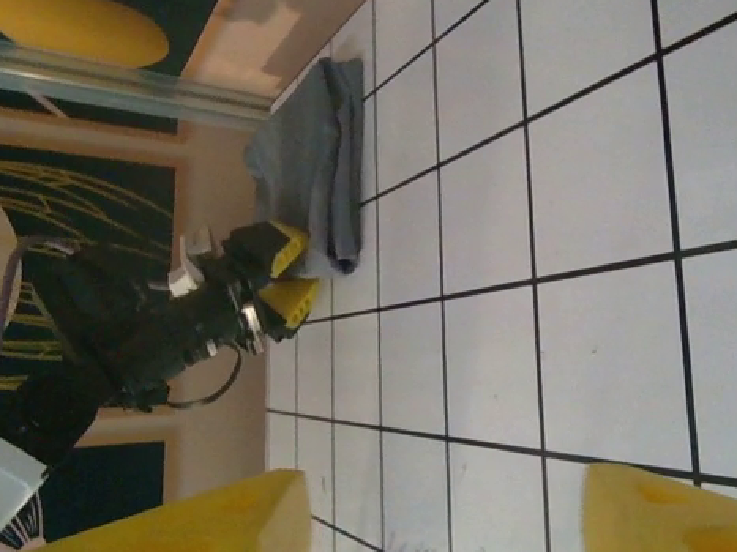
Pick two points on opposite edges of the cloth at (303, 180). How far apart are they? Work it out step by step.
True size ≈ 20.4 cm
Edge pixels: (302, 274), (305, 74)
Apparent size = √((305 − 302)² + (274 − 74)²) = 200 px
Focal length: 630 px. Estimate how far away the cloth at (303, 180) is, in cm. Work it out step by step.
Depth = focal length × true size ÷ apparent size = 630 × 20.4 ÷ 200 = 64.3 cm
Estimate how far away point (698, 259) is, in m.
0.280
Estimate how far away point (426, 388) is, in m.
0.466
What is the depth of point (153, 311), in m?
0.510
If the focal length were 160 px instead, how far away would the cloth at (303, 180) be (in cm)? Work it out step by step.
Depth = focal length × true size ÷ apparent size = 160 × 20.4 ÷ 200 = 16.3 cm
